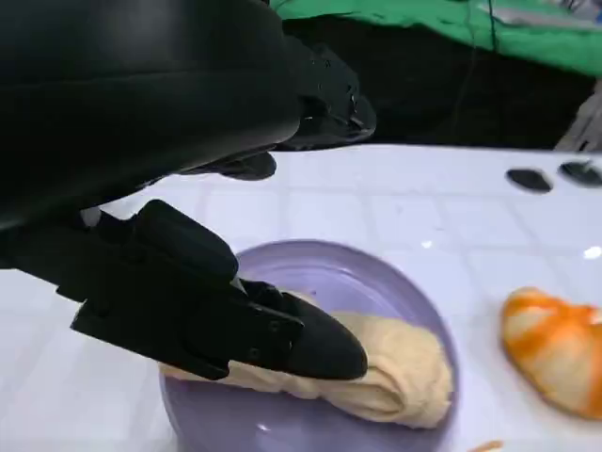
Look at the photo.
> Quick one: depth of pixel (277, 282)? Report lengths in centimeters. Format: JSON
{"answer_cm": 30.7}
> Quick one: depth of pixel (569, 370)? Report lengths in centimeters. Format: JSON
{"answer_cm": 23.9}
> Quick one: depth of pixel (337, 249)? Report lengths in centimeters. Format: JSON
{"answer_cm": 31.6}
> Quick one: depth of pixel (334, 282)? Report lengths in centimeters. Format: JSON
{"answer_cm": 30.8}
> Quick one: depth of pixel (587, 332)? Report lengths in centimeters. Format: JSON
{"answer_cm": 24.5}
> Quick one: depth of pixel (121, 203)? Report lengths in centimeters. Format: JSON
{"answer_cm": 39.2}
